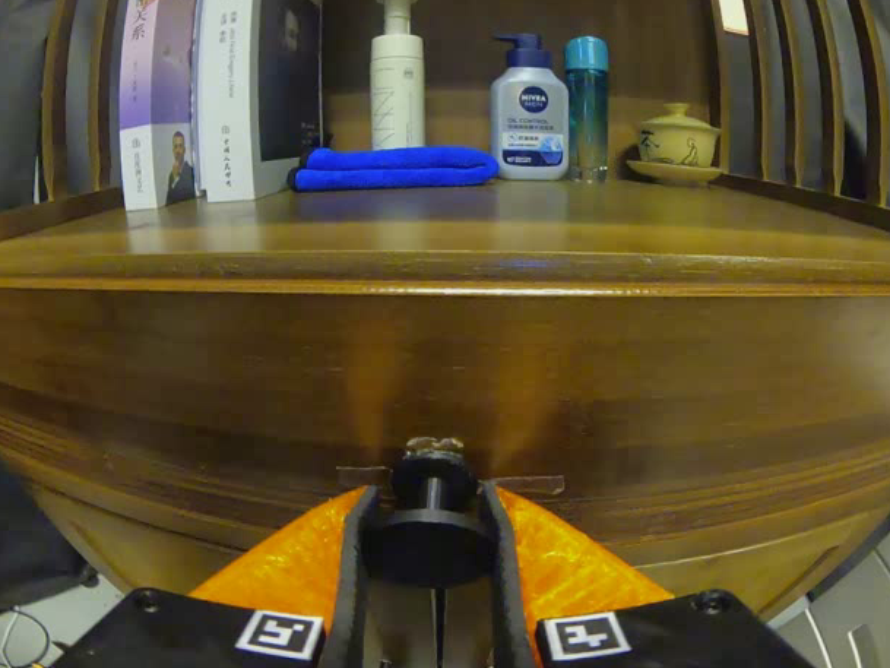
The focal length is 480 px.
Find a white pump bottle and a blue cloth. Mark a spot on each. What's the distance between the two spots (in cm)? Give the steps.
White pump bottle: pixel (393, 48), depth ≈ 32.1 cm
Blue cloth: pixel (426, 165), depth ≈ 30.6 cm
Offset in the image plane ≈ 12.4 cm
Depth offset = 32.1 − 30.6 = 1.5 cm
Straight-line distance = √(offset in the image plane² + depth offset²) = √(12.4² + 1.5²) = 12.5 cm
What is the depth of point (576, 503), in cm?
14.5
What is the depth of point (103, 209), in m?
0.28
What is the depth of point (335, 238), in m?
0.15
